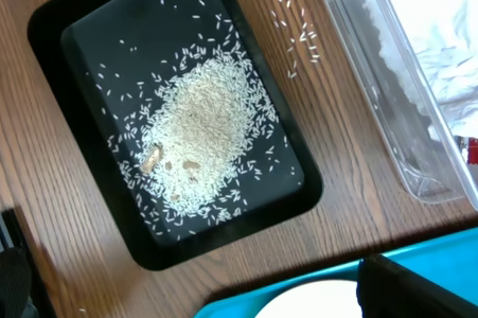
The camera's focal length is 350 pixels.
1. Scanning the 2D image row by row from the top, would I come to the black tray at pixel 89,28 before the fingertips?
Yes.
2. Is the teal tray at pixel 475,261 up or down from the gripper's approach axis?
Go down.
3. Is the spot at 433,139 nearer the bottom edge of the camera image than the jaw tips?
No.
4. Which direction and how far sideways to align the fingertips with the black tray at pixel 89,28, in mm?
It's 108 mm left.
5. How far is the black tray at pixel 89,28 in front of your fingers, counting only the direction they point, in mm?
That'd be 297 mm.
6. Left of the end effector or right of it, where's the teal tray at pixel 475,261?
Going by the photo, right.
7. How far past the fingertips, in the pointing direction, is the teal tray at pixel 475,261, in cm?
16.0 cm or so.
